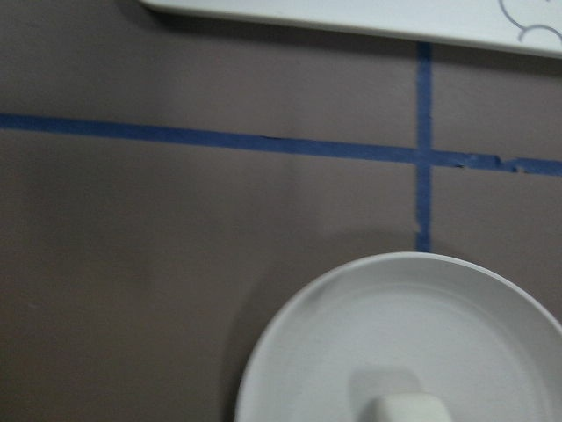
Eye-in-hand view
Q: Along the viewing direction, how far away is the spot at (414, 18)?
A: 10.6 inches
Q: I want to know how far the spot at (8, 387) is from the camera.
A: 9.6 inches
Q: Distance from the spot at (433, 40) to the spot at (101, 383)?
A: 11.8 inches
